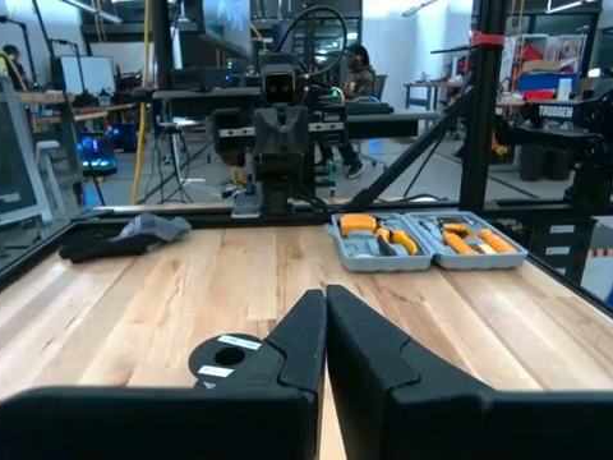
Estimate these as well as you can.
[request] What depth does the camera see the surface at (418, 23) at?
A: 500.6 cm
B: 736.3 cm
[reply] A
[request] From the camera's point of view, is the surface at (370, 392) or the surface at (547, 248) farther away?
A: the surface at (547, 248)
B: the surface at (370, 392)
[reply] A
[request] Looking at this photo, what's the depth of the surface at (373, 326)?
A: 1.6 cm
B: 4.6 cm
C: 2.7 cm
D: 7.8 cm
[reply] D
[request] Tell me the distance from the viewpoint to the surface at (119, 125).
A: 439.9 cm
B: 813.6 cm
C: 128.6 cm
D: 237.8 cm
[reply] A
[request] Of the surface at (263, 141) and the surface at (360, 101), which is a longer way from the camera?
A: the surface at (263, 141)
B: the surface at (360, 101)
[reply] B
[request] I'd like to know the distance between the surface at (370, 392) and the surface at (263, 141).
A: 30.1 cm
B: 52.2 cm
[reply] B
